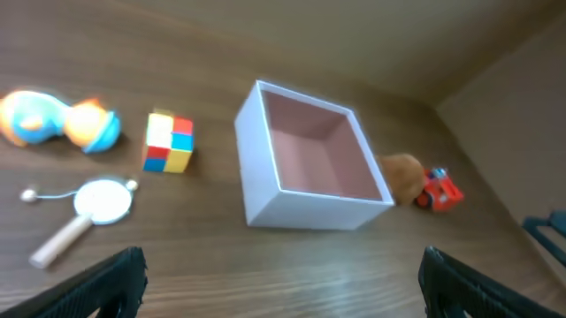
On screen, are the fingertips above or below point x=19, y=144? below
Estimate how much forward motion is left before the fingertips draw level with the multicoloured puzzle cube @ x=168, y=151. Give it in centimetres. approx. 22.9 centimeters
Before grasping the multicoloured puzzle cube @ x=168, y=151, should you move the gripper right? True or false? false
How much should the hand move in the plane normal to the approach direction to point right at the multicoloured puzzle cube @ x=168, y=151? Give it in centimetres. left: 13.3 centimeters, down: 6.4 centimeters
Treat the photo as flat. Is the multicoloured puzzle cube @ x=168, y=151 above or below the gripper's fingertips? above
